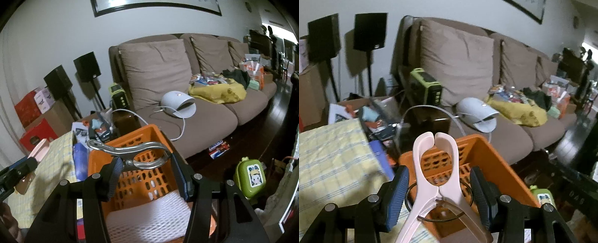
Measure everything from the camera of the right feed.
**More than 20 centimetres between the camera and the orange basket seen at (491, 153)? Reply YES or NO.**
YES

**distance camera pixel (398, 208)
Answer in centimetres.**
7.9 centimetres

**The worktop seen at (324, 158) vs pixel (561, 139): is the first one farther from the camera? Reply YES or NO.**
NO

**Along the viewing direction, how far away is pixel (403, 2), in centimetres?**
73.8 centimetres

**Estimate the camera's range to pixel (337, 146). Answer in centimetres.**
26.4 centimetres

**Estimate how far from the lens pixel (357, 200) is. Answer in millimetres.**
190 millimetres

